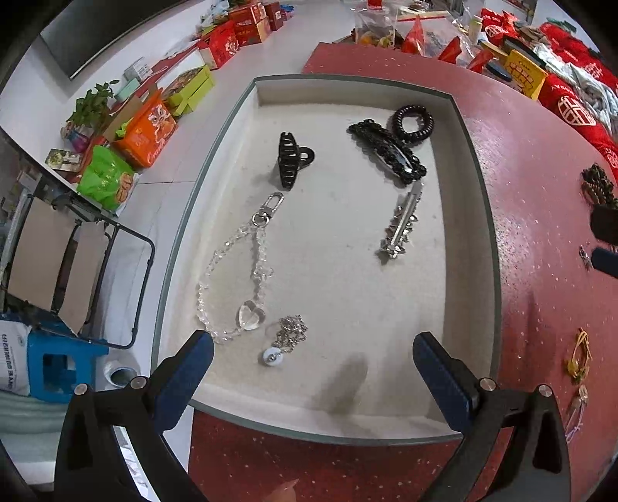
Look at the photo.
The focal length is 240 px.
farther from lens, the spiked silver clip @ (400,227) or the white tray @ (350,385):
the spiked silver clip
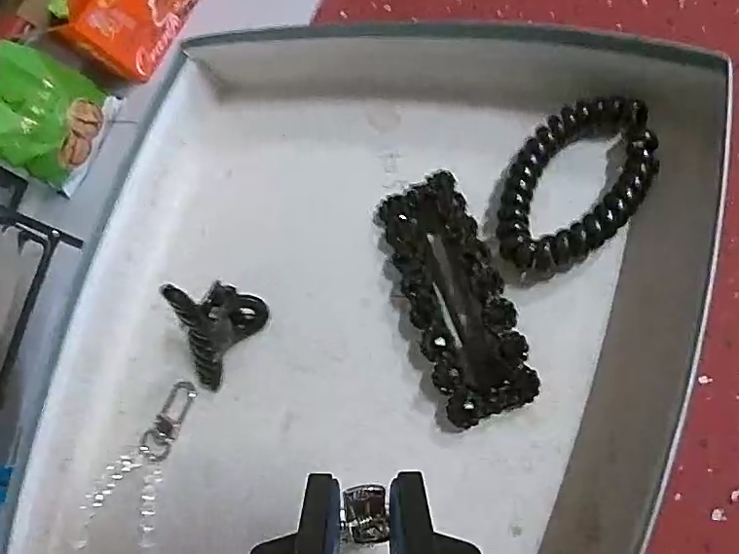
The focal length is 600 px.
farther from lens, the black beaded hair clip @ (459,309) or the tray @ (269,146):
the tray
